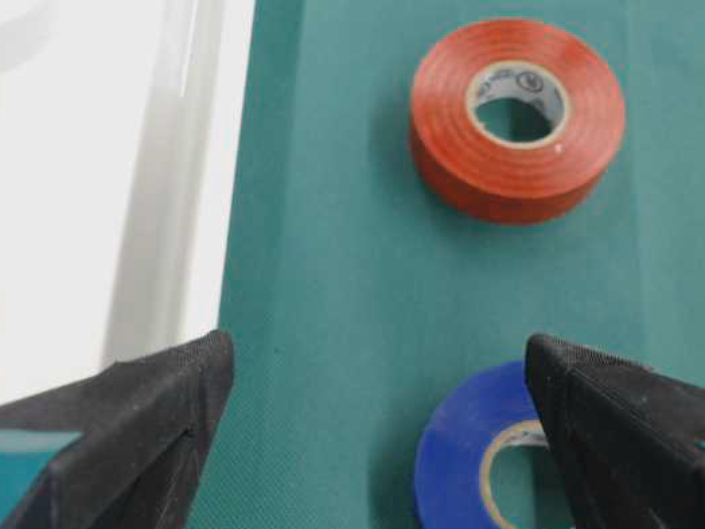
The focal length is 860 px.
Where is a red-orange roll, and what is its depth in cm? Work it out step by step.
Position in the image: (498, 181)
Endpoints: (411, 114), (623, 128)
Size in pixels = sqrt((623 - 411)^2 + (128 - 114)^2) = 212 px
Actual size: about 7.3 cm
Distance = focal length * actual size / size in pixels = 860 * 7.3 / 212 = 29.6 cm
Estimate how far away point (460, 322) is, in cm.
28.3
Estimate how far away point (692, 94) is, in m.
0.323
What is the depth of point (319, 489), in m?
0.260
